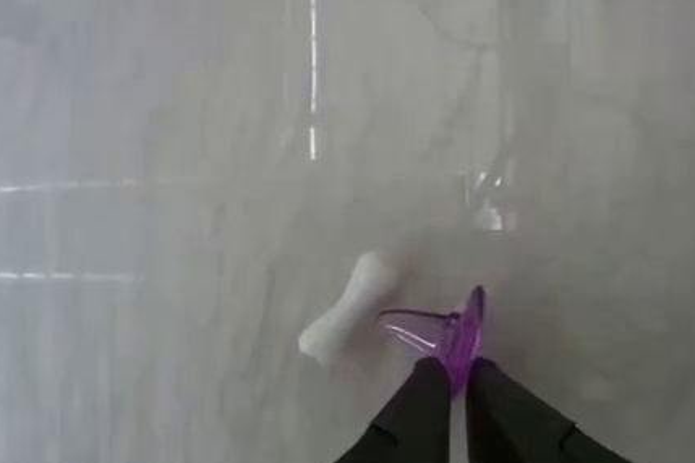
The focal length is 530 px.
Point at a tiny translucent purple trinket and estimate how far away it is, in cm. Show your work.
Position in the image: (452, 329)
Opposite edges: (420, 353), (482, 289)
Size in pixels = sqrt((482 - 420)**2 + (353 - 289)**2) = 89 px
Physical size ~ 1.9 cm
Distance = focal length * physical size / size in pixels = 530 * 1.9 / 89 = 11.3 cm
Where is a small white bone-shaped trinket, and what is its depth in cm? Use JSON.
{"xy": [345, 308], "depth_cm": 11.2}
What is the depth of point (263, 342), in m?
0.114
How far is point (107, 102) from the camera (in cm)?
11.5
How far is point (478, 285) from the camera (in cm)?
11.1
